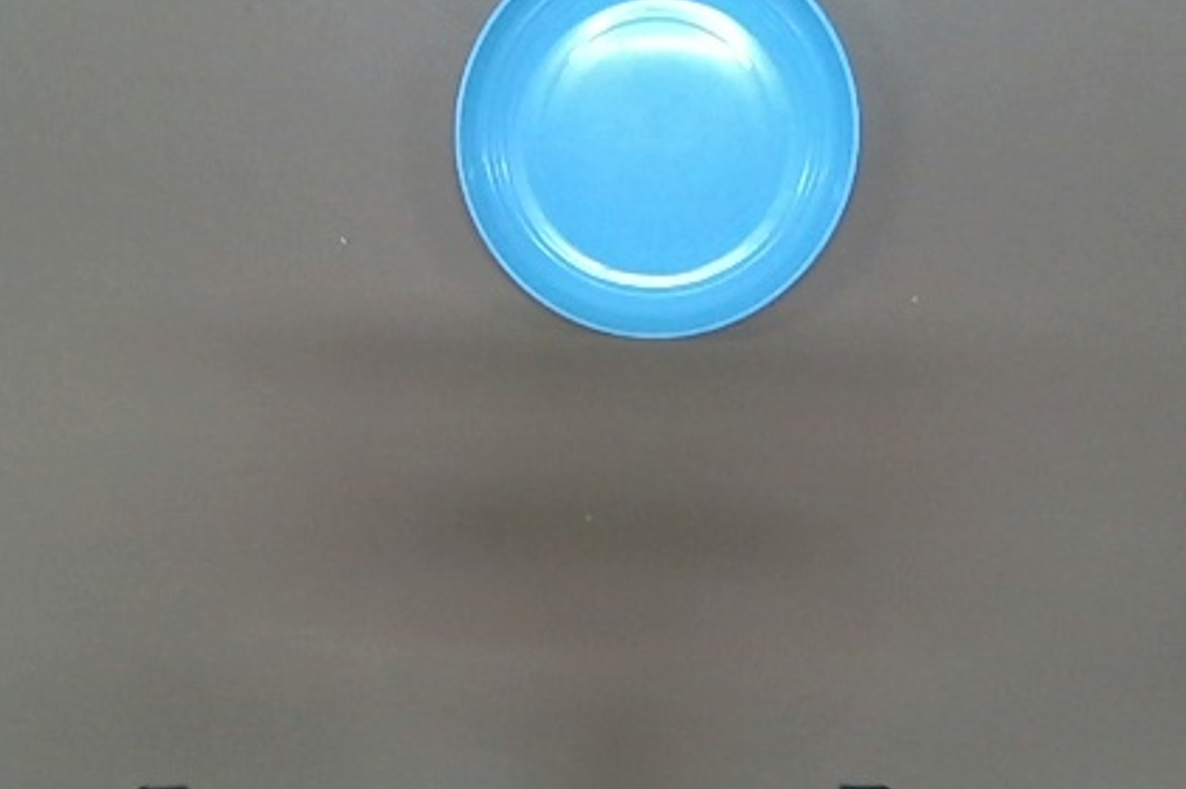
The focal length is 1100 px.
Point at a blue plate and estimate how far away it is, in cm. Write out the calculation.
Location: (654, 97)
Opposite edges: (457, 132), (857, 132)
Apparent size = 857 - 457 = 400 px
Actual size ≈ 19.6 cm
Distance = focal length · actual size / apparent size = 1100 · 19.6 / 400 = 53.9 cm
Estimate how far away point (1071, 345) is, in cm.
57.6
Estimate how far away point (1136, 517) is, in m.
0.599
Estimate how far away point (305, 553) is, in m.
0.626
